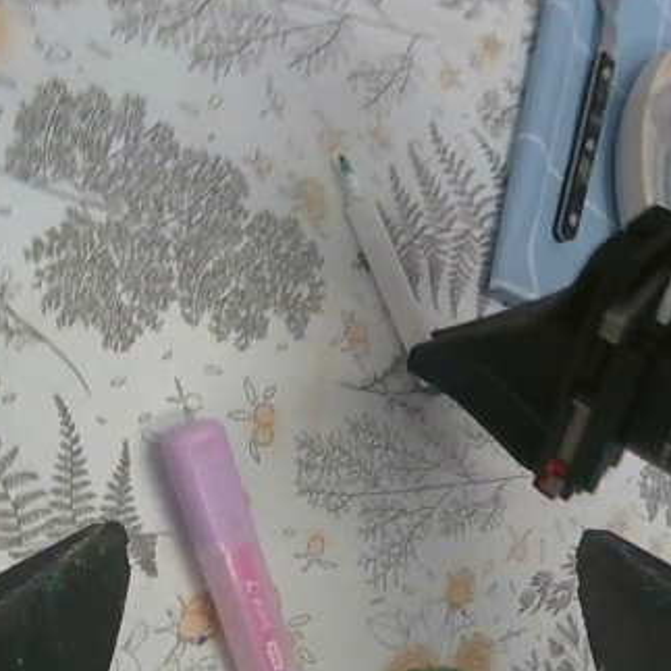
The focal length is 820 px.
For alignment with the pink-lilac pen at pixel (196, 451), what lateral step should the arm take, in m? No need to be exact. About 0.05m to the left, I think.
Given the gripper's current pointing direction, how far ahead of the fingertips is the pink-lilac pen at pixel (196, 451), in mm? Estimated 98mm.
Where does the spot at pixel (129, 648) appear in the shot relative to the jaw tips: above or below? In the shot, the spot at pixel (129, 648) is below the jaw tips.
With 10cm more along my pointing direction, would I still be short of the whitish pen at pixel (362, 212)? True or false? true
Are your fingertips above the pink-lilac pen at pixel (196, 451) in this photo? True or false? False.
